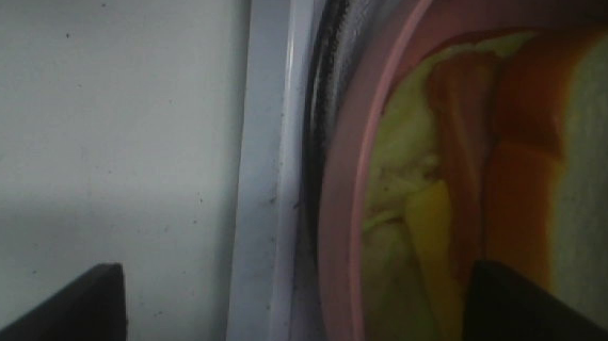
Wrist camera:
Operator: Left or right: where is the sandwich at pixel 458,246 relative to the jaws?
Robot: right
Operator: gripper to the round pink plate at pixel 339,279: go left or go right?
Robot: Right, judging by the image.
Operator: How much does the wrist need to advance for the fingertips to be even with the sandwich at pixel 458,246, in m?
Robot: 0.04 meters from the fingertips.
